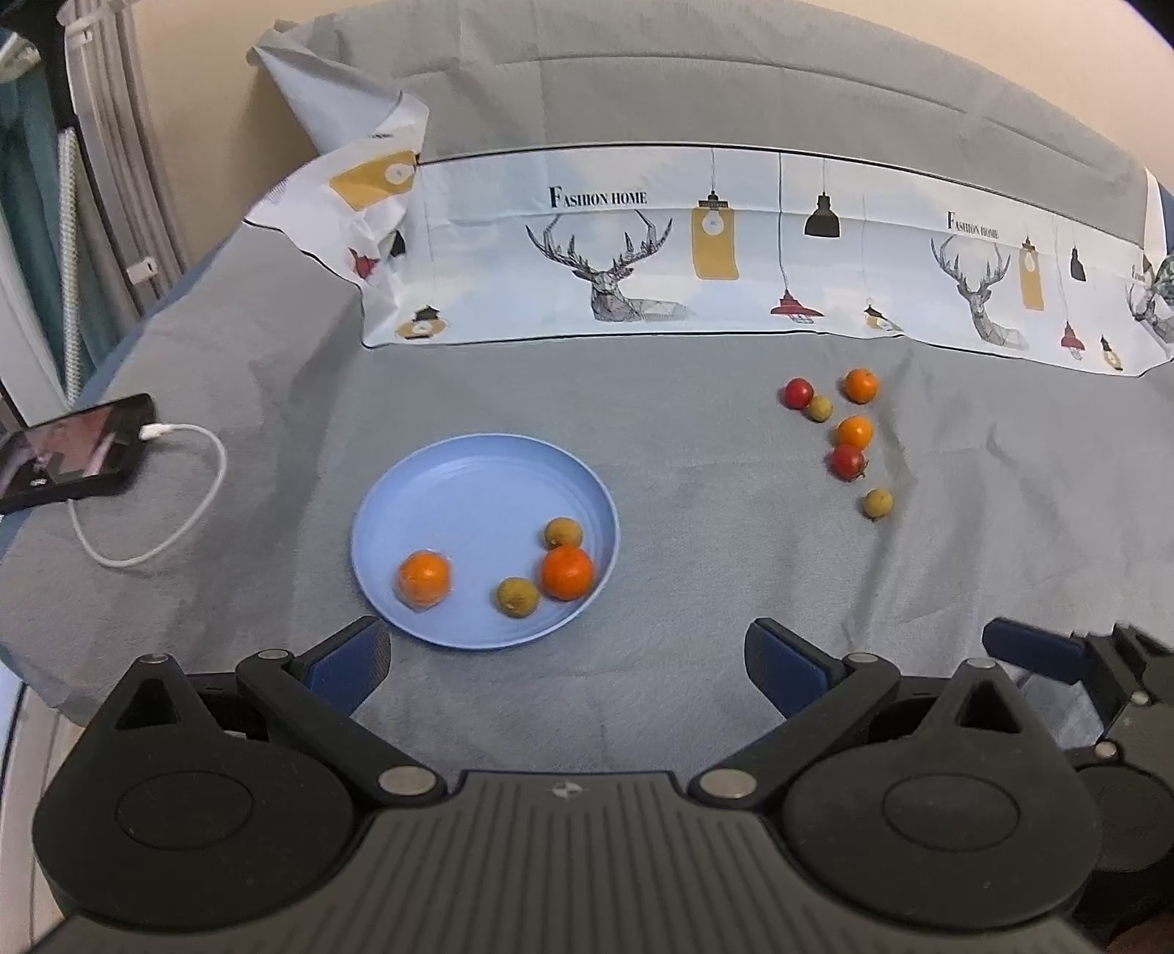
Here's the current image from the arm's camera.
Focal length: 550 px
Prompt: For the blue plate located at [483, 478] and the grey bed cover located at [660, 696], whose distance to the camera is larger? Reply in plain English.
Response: Ranking the blue plate located at [483, 478] and the grey bed cover located at [660, 696] by depth, the farther comes out as the blue plate.

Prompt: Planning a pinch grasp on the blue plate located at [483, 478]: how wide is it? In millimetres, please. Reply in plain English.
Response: Edge to edge, the blue plate located at [483, 478] spans 197 mm.

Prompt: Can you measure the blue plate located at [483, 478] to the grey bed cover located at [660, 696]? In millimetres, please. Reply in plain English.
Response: The Euclidean distance from the blue plate located at [483, 478] to the grey bed cover located at [660, 696] measures 223 mm.

